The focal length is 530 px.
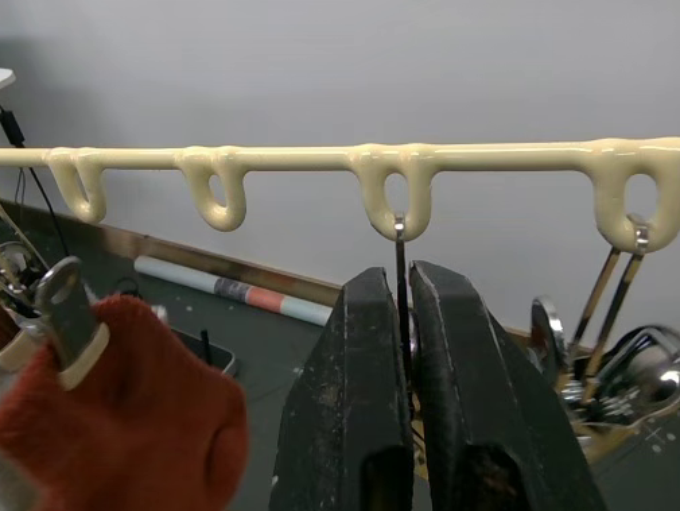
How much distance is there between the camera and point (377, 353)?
0.072m

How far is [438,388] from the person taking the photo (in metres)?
0.070

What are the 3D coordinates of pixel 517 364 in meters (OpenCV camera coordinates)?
(0.024, 0.015, 0.071)

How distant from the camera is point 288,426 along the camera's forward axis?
0.066m

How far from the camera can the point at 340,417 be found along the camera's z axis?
0.211 feet

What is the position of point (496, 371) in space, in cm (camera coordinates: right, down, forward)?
(2.0, 1.5, 6.9)

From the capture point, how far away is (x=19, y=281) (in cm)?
15.5

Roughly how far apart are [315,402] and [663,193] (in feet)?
0.271

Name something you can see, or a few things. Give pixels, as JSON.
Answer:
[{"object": "thin metal clip", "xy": [397, 250]}]

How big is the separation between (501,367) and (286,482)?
0.031 metres

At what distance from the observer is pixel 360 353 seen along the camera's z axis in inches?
2.83

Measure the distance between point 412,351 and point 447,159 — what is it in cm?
4.4

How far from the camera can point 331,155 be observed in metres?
0.118

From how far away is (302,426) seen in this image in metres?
0.065
